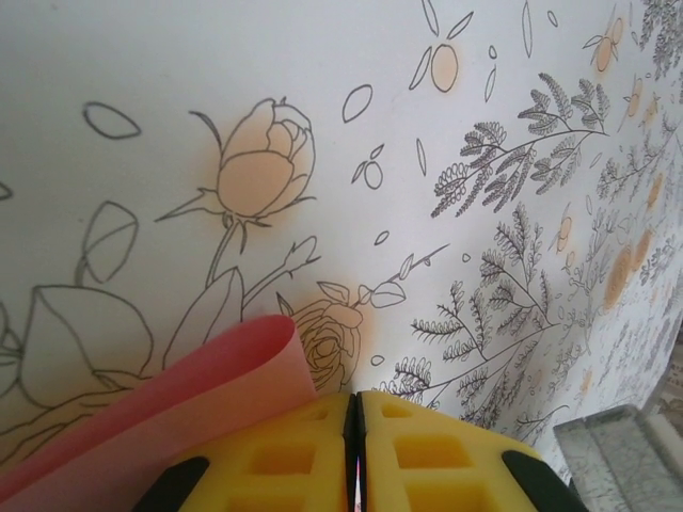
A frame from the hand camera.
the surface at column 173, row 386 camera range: 6.3 centimetres
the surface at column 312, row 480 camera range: 5.7 centimetres
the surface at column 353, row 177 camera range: 7.7 centimetres
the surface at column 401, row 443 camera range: 6.9 centimetres
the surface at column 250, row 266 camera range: 6.7 centimetres
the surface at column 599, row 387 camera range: 28.3 centimetres
